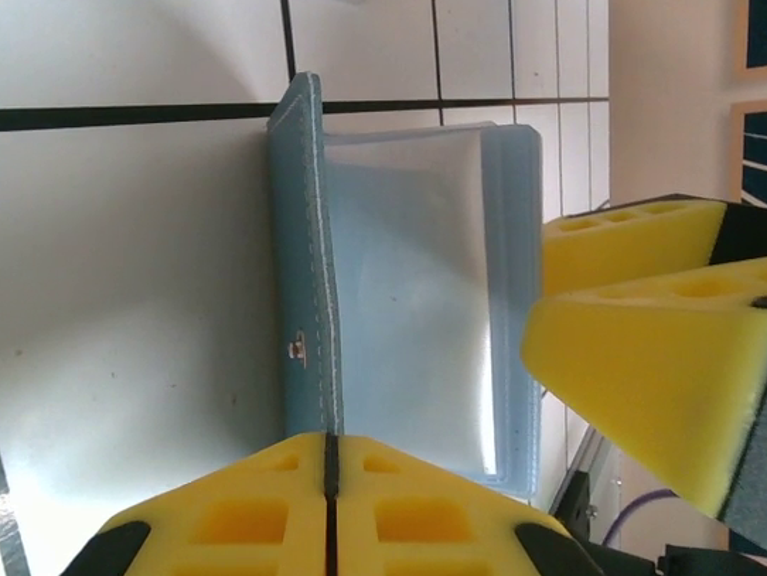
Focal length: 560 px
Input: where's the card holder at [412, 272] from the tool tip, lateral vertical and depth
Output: 20 mm right, then 8 mm up, then 53 mm forward
